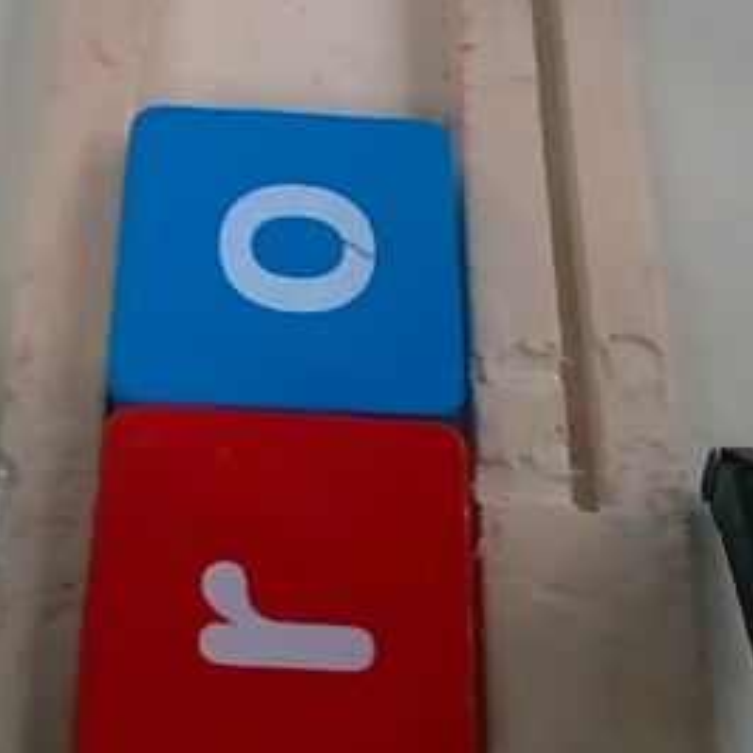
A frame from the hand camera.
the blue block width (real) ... 3.1 centimetres
